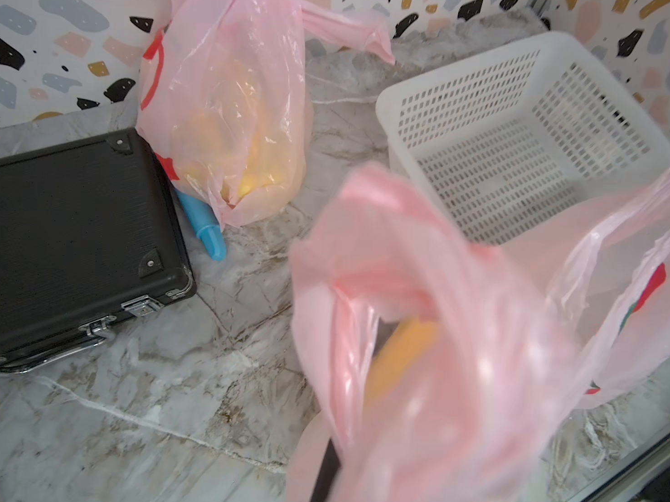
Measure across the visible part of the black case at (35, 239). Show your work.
Actual size: about 21.5 cm
Endpoints: (16, 156), (63, 355)
Apparent size = sqrt((63 - 16)^2 + (355 - 156)^2) = 204 px
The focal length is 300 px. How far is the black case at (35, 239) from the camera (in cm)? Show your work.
Depth = focal length * actual size / apparent size = 300 * 21.5 / 204 = 31.6 cm
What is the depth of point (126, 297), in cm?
30.9
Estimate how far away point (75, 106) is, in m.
0.441
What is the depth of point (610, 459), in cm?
37.5
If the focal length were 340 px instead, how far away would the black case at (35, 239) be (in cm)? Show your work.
Depth = focal length * actual size / apparent size = 340 * 21.5 / 204 = 35.8 cm
